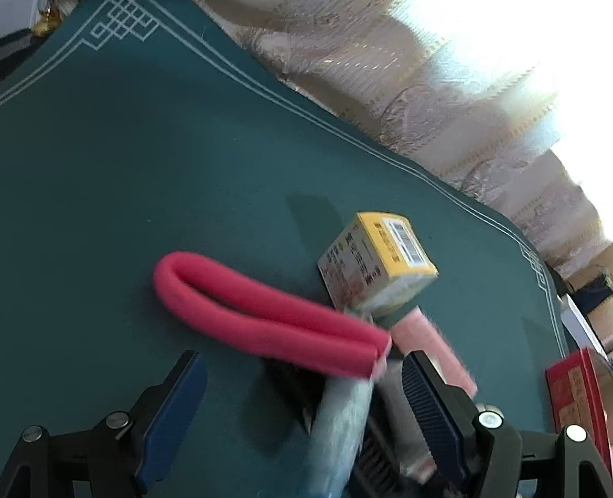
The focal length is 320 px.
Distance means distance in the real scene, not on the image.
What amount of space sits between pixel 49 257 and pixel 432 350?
0.228 meters

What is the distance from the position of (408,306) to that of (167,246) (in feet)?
0.574

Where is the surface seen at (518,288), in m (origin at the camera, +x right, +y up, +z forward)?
(0.280, -0.047, 0.357)

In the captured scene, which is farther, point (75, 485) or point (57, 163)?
point (57, 163)

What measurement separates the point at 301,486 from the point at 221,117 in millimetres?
292

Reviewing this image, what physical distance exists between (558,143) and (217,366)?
1.723 ft

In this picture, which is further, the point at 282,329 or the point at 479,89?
the point at 479,89

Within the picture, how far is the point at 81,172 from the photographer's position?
0.171 metres

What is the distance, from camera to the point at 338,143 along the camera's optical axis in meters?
0.352

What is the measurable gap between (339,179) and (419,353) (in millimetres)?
223

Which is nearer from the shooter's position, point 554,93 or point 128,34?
point 128,34

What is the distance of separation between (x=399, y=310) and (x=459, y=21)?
0.322 metres

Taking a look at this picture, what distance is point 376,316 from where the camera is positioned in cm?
20.4

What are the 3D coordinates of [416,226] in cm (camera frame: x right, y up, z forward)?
(11.2, 2.3, 31.5)

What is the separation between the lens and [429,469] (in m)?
0.125

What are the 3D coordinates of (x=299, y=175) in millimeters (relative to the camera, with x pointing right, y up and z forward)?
(-6, 63, 274)

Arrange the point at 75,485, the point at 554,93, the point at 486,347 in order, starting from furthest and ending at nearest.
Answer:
the point at 554,93 → the point at 486,347 → the point at 75,485

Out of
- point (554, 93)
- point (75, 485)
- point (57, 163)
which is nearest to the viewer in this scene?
point (75, 485)

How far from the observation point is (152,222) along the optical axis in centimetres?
17.6

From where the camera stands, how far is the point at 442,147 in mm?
394

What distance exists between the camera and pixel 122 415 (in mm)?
69

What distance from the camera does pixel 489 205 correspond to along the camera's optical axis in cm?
45.9

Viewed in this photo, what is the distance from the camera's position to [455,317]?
0.255 m
